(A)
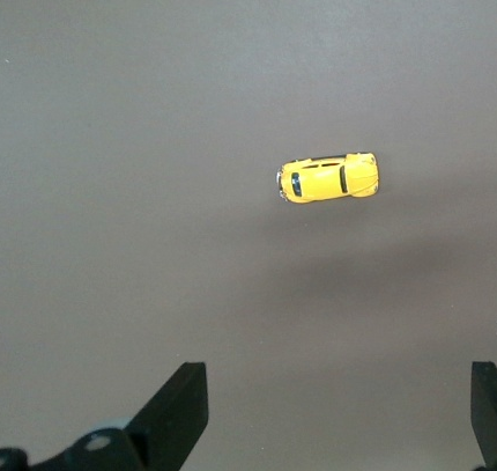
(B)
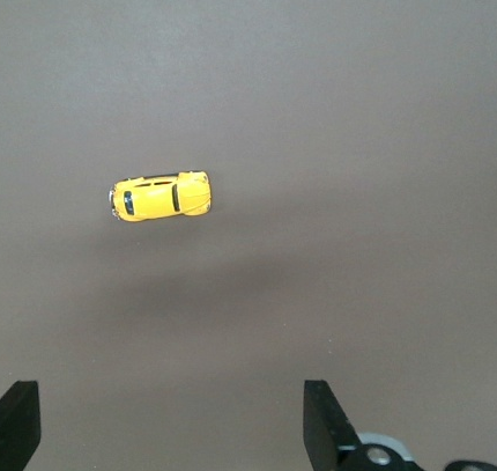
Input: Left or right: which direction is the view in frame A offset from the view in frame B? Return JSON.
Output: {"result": "left"}
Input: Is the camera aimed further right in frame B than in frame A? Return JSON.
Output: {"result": "yes"}
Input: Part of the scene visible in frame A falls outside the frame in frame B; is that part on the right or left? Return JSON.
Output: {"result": "left"}
